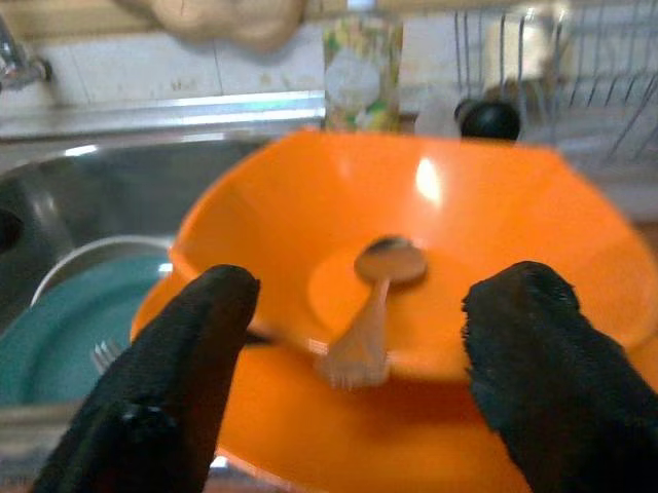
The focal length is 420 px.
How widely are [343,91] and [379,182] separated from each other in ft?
0.679

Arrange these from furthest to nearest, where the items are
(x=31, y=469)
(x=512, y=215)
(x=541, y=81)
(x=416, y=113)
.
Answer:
(x=416, y=113), (x=541, y=81), (x=512, y=215), (x=31, y=469)

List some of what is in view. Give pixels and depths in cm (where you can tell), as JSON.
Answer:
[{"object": "teal plate", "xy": [62, 339], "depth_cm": 38.0}, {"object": "fork", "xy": [101, 355], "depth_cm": 37.8}, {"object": "spoon", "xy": [372, 303]}]

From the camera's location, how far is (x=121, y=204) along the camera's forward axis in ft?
1.736

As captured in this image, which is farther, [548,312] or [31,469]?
[31,469]

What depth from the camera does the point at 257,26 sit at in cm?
50.0

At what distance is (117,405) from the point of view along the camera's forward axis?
59 millimetres

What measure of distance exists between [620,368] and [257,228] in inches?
7.16

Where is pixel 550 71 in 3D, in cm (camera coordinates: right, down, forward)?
(21.4, -16.3, 39.5)

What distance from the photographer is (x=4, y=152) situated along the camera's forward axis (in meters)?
0.515

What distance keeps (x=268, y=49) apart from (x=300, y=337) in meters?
0.483

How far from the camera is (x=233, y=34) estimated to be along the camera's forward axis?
508 millimetres

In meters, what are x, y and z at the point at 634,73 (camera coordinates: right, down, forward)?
(0.380, -0.207, 0.509)

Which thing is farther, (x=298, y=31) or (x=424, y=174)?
(x=298, y=31)

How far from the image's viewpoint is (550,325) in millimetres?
73

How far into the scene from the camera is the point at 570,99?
1.400 ft

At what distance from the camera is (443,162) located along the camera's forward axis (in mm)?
254

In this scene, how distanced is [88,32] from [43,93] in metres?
0.112
